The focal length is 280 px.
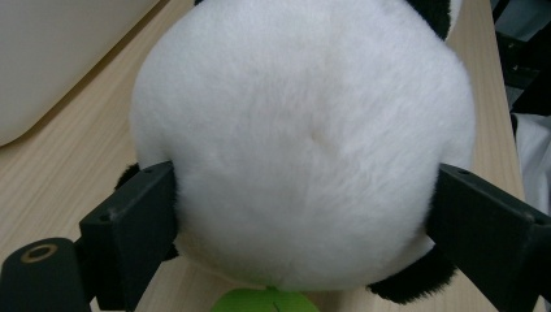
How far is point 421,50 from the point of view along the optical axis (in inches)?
3.06

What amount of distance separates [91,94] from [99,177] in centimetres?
6.7

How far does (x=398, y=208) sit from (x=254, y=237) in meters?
0.04

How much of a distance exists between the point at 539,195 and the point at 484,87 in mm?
116

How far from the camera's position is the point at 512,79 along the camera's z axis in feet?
3.68

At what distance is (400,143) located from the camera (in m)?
0.07

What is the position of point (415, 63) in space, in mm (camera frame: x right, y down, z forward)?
(38, -25, 76)

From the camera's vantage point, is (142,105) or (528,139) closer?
(142,105)

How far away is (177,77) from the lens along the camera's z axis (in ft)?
0.26

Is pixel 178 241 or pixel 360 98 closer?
pixel 360 98

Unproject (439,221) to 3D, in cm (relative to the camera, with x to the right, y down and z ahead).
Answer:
(4.7, 1.9, 8.0)

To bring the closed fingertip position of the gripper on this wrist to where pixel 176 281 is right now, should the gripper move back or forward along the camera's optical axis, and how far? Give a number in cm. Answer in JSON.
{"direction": "forward", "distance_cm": 3.2}

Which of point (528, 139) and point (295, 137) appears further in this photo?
point (528, 139)

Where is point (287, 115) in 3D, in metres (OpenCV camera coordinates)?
(0.003, -0.010, 0.072)

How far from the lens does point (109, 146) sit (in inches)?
7.07

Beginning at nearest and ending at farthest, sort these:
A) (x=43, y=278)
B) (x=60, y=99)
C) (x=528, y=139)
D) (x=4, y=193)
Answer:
(x=43, y=278) < (x=4, y=193) < (x=60, y=99) < (x=528, y=139)

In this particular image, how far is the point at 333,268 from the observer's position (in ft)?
0.25

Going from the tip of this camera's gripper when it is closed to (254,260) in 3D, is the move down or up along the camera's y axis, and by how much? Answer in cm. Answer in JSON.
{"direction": "down", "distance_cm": 2.2}

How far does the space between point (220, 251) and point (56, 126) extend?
0.17 meters

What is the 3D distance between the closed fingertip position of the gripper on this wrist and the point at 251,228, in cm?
4.2

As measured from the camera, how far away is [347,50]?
73 millimetres

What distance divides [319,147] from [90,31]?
0.19 meters

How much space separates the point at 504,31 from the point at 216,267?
1672 mm

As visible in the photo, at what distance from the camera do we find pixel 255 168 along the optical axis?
74 millimetres

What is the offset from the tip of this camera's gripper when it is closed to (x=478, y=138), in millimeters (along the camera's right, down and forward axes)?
(136, -20, 87)

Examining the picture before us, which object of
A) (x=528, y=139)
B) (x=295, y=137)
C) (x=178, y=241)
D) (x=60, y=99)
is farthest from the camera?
(x=528, y=139)

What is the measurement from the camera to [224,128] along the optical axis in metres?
0.07
